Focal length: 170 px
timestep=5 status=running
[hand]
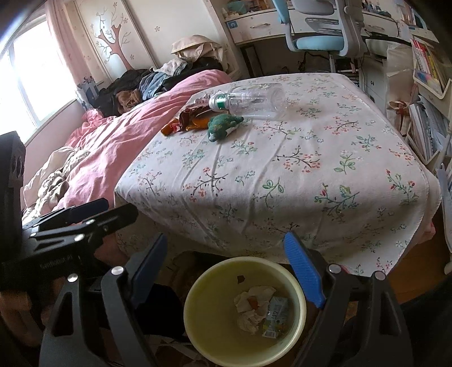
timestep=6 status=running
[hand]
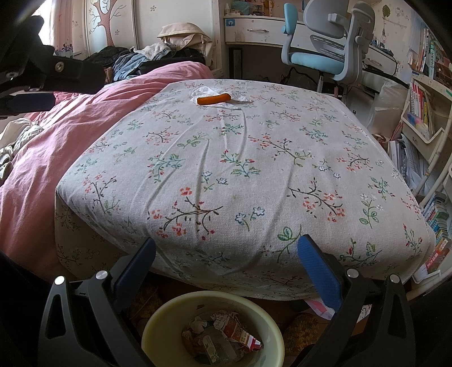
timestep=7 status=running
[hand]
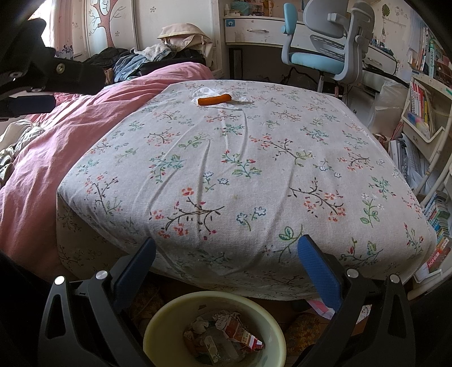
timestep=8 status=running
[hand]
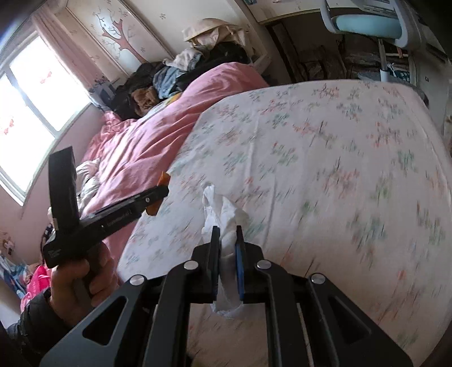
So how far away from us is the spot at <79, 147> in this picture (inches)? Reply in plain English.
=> 39.3 inches, roughly.
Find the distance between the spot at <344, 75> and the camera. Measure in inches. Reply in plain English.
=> 29.1 inches from the camera.
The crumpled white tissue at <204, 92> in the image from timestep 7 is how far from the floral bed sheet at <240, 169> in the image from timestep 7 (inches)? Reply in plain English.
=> ~10.1 inches
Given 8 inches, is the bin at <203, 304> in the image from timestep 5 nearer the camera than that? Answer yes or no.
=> No.
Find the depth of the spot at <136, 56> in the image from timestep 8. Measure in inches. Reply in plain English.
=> 38.3 inches from the camera.
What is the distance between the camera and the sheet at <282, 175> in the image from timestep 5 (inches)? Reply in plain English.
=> Its depth is about 6.7 inches.
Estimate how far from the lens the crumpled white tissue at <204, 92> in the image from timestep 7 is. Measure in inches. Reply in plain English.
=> Roughly 13.0 inches from the viewpoint.
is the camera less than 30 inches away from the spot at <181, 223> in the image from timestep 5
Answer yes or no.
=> Yes.
